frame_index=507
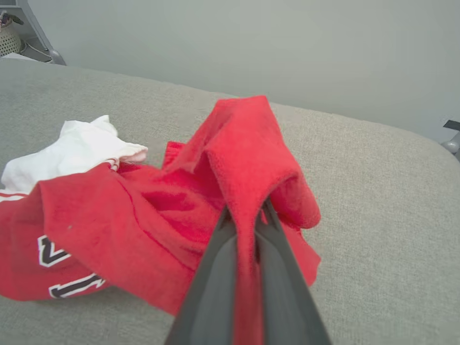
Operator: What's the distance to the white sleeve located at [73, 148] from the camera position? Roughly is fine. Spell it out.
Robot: Twenty-five centimetres.
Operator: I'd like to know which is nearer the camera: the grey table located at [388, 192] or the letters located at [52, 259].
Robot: The letters.
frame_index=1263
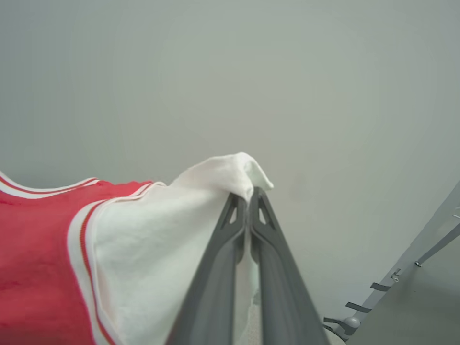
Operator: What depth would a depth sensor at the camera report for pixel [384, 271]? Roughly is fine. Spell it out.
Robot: Fifty-five centimetres.
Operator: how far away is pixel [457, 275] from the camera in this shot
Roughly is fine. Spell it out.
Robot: One hundred forty centimetres.
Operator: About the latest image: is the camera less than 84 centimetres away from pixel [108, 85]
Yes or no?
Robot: Yes.
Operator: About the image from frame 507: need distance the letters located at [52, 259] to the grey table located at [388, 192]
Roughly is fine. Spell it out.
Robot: Thirty-four centimetres.
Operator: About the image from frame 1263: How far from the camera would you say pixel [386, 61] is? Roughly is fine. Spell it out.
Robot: Thirty-seven centimetres.
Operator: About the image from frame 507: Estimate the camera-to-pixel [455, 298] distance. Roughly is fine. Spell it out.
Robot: Twenty-one centimetres.
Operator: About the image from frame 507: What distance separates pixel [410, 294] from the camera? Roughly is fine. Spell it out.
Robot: Twenty-one centimetres.
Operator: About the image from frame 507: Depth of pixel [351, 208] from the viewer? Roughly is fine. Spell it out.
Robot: Twenty-six centimetres.
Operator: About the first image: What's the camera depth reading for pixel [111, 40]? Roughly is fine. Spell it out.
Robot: Sixty-five centimetres.
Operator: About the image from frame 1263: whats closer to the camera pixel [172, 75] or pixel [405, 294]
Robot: Pixel [172, 75].
